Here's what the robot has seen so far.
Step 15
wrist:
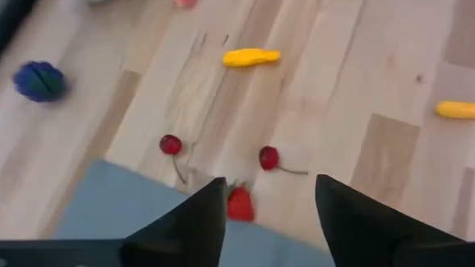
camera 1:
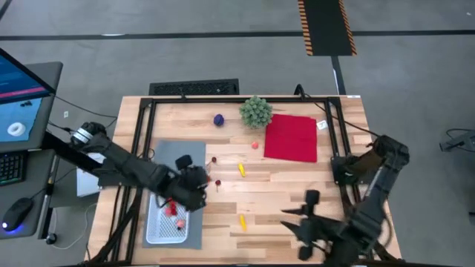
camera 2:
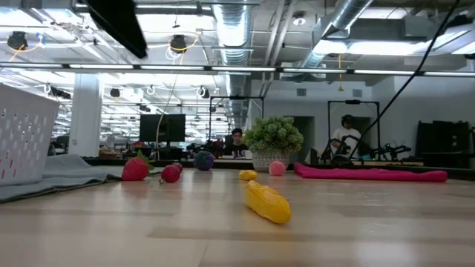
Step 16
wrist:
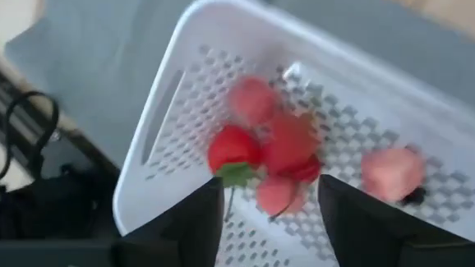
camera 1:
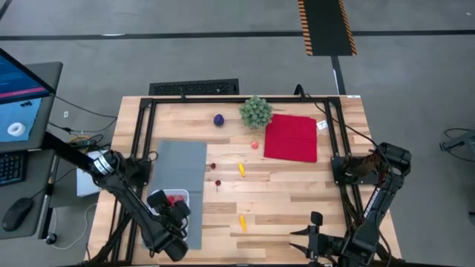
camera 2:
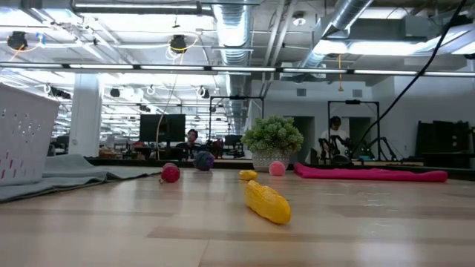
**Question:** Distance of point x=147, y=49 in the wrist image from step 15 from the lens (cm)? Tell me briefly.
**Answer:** About 34.1 cm.

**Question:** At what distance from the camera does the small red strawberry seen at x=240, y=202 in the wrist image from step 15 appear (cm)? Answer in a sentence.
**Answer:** It's roughly 25.3 cm from the lens.

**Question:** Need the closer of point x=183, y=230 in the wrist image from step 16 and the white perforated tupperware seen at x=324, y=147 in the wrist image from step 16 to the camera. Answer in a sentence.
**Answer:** Point x=183, y=230 in the wrist image from step 16 is nearer.

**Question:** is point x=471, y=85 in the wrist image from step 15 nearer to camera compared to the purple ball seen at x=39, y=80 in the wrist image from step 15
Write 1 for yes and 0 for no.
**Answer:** 1

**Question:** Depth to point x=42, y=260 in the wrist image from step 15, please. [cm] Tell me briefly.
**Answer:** 3.6 cm.

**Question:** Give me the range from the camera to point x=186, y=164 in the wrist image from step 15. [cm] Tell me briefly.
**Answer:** Roughly 28.9 cm.

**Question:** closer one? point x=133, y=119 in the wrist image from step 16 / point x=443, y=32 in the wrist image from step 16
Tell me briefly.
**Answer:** Point x=443, y=32 in the wrist image from step 16, I think.

